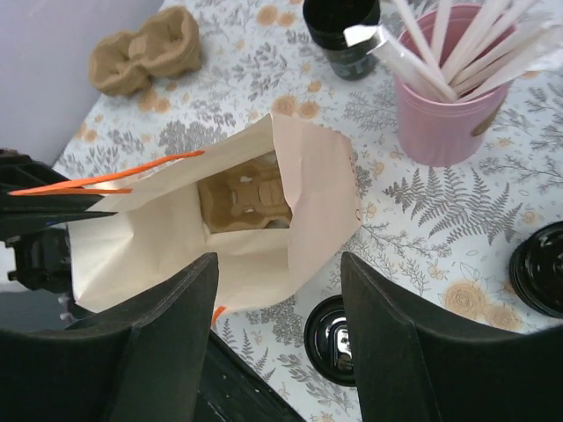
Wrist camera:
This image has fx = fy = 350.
sideways move to the paper bag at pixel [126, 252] (m): left: 0.146
the paper bag offset from the gripper tips along pointing direction (m): 0.100
